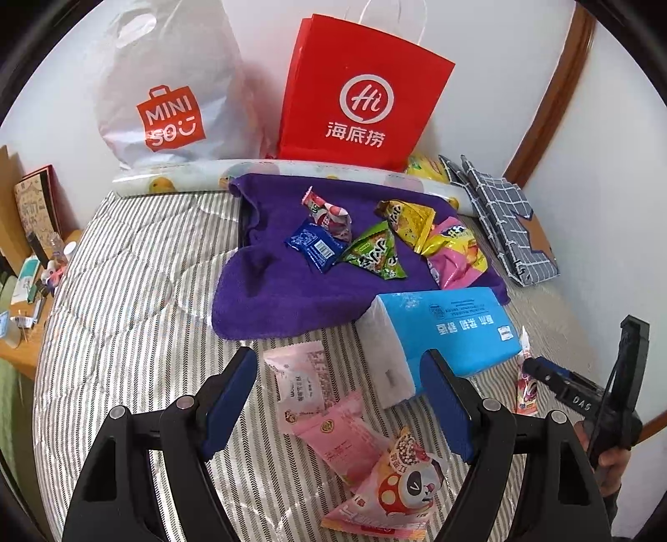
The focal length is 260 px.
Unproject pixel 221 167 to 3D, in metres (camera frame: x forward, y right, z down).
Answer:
(0.293, -0.157, -0.156)

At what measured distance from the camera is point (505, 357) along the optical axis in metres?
0.205

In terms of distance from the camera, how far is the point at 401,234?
34.0 cm

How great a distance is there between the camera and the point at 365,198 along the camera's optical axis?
0.373 metres

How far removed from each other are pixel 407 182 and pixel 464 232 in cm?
15.6

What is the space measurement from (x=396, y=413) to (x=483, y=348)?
0.316ft

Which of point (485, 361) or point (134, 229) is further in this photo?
point (134, 229)

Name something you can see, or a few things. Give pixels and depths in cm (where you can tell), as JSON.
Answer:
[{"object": "purple towel", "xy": [271, 292]}, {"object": "white plastic bag", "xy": [166, 96], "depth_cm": 19.8}, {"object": "mushroom-print pink packet", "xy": [396, 491], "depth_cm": 11.5}, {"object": "blue tissue pack", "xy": [450, 325], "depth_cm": 20.0}, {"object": "cluttered wooden bedside table", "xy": [29, 292]}, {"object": "red paper bag", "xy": [362, 91], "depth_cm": 30.0}]

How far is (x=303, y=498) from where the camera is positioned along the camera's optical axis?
13.8 cm

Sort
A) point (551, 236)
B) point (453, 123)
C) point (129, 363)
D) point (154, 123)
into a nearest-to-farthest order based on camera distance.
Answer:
point (129, 363)
point (154, 123)
point (453, 123)
point (551, 236)

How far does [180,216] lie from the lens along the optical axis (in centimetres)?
27.7

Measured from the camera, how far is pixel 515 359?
280 millimetres

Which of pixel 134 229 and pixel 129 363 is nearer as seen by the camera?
pixel 129 363

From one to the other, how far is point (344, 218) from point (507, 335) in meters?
0.209

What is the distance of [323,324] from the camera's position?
0.748 ft

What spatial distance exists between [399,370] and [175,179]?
0.348 meters

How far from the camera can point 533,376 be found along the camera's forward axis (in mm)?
211

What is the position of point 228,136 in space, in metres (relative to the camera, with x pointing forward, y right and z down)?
(0.288, -0.153, -0.203)
